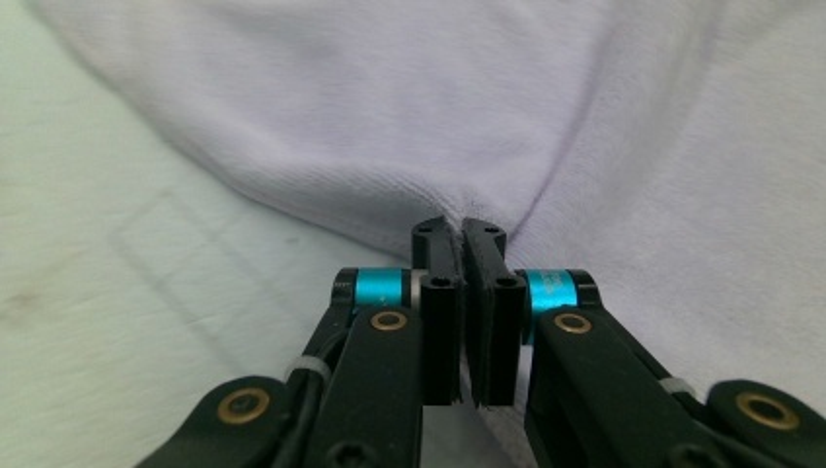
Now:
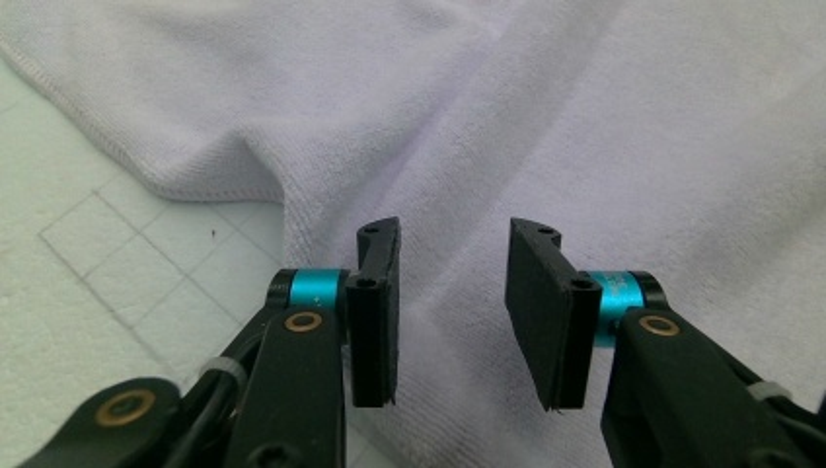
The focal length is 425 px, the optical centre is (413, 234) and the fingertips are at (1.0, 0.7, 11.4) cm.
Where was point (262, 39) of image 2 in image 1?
[334, 33]
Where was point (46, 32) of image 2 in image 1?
[110, 20]
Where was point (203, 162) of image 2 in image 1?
[284, 165]
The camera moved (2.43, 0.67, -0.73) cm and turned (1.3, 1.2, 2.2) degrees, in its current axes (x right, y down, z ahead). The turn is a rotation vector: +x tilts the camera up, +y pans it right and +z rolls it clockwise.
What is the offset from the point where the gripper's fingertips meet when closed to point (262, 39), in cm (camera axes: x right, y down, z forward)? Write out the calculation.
Same point in image 1: (334, 33)
Lens distortion: small
Without the rotation = (334, 33) rotated by (-1.3, -1.2, -2.2) degrees = (318, 47)
Shift in x = 318 - 262 = 56 px
Pixels from centre = 318 - 413 = -95 px
Depth = (focal length · move right - pixels from centre · move ahead) / shift = (425 · 2.43 - (-95) · (-0.73)) / 56 = (1032.75 - 69.35) / 56 = 963.4 / 56 = 17.2 cm
Right of the camera = (x - centre x) · depth / focal length = (262 - 413) · 17.2 / 425 = -6.1 cm
Down from the camera = (y - centre y) · depth / focal length = (39 - 234) · 17.2 / 425 = -7.9 cm
Offset = (right, down, depth) - fingertips = (-6.1, -7.9, 17.2) - (1.0, 0.7, 11.4) = (-7.1, -8.6, 5.8) cm
Between the fingers? no
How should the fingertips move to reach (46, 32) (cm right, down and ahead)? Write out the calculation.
Same point in image 1: (110, 20)
Lens distortion: small
Without the rotation = (110, 20) rotated by (-1.3, -1.2, -2.2) degrees = (92, 41)
Shift in x = 92 - 46 = 46 px
Pixels from centre = 92 - 413 = -321 px
Depth = (focal length · move right - pixels from centre · move ahead) / shift = (425 · 2.43 - (-321) · (-0.73)) / 46 = (1032.75 - 234.33) / 46 = 798.42 / 46 = 17.4 cm
Right of the camera ≈ -15.2 cm
Down from the camera ≈ -8.3 cm
Offset = (right, down, depth) - fingertips = (-15.2, -8.3, 17.4) - (1.0, 0.7, 11.4) = (-16.2, -9.0, 6.0) cm
Between the fingers? no
